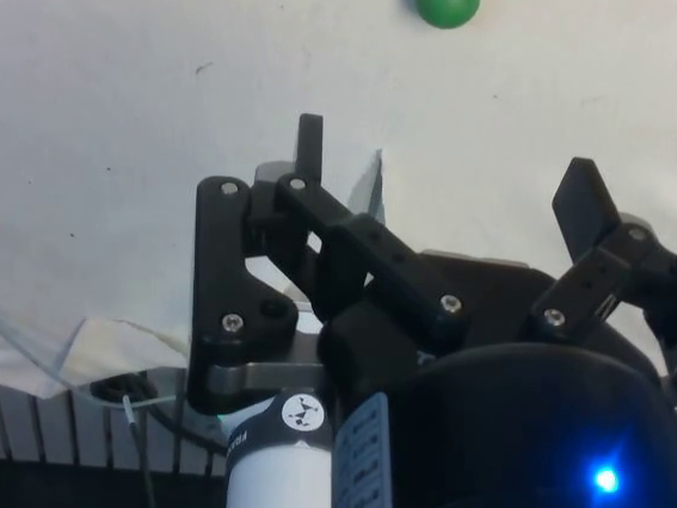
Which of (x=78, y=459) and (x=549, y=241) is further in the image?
(x=78, y=459)

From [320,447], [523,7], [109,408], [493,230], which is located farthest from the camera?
[109,408]

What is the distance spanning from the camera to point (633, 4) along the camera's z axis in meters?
0.515

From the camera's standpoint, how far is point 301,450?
604mm

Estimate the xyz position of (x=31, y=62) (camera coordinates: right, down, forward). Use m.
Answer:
(-0.226, -0.142, 0.545)

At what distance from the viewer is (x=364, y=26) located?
52.7 cm

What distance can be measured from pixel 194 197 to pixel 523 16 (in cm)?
30.5

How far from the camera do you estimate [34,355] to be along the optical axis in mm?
762

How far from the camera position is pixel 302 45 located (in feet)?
1.760

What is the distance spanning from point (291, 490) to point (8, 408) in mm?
417

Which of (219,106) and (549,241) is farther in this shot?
(549,241)

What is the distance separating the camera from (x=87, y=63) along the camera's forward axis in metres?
0.547

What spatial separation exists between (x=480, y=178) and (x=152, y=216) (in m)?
0.288

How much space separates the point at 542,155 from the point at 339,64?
18.7cm

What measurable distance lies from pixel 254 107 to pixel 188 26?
7.8cm

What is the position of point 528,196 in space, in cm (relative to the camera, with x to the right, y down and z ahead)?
(16.5, -5.0, 62.7)

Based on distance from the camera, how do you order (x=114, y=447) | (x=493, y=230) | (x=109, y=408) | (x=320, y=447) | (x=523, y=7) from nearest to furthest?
(x=523, y=7) < (x=320, y=447) < (x=493, y=230) < (x=109, y=408) < (x=114, y=447)

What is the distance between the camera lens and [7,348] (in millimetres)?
755

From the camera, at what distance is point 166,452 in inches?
35.04

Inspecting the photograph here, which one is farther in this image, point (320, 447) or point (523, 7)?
point (320, 447)

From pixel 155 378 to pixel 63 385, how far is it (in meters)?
0.094

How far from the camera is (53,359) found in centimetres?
76.4

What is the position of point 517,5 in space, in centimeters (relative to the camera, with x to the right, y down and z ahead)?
(12.7, -17.7, 51.6)
